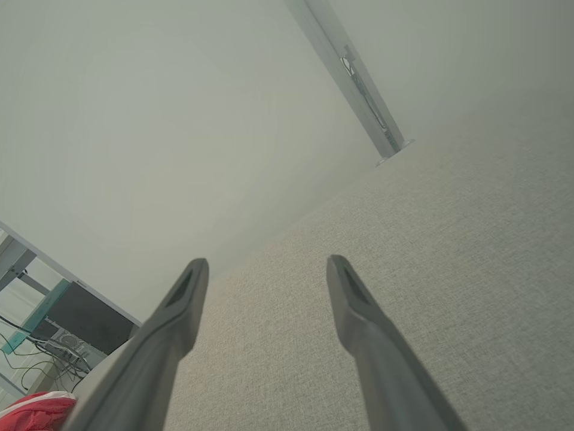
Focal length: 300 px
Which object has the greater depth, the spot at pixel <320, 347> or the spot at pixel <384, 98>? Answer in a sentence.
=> The spot at pixel <384, 98> is farther.
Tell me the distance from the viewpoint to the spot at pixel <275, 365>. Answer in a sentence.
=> It's about 275 mm away.
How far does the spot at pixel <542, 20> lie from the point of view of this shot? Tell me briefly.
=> Depth: 668 mm.
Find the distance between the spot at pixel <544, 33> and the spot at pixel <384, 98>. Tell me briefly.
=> 357 mm
